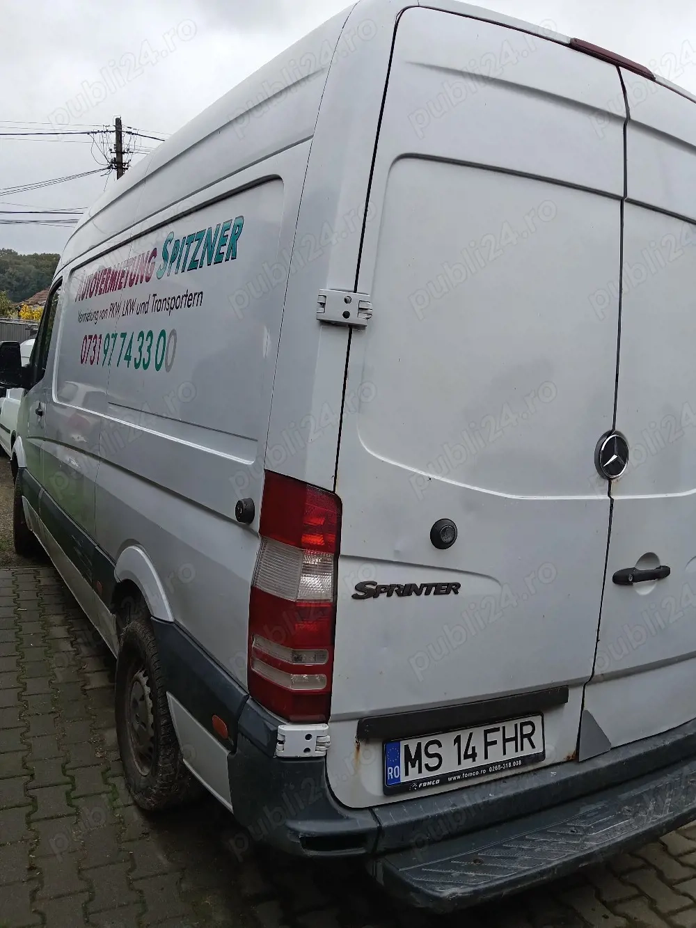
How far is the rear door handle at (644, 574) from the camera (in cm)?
217.9
